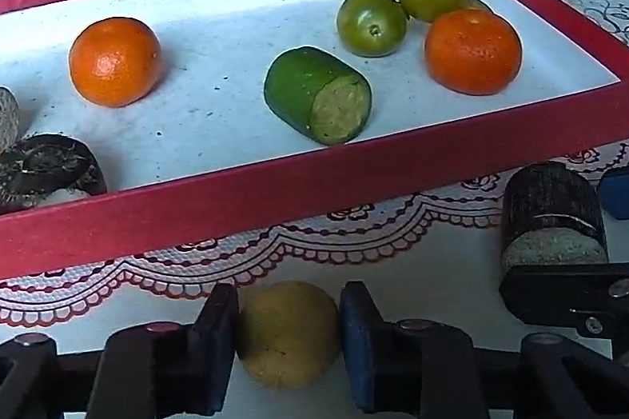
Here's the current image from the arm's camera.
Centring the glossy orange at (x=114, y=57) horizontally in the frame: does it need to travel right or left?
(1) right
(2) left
1
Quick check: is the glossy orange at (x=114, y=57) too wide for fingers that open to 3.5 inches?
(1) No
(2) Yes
1
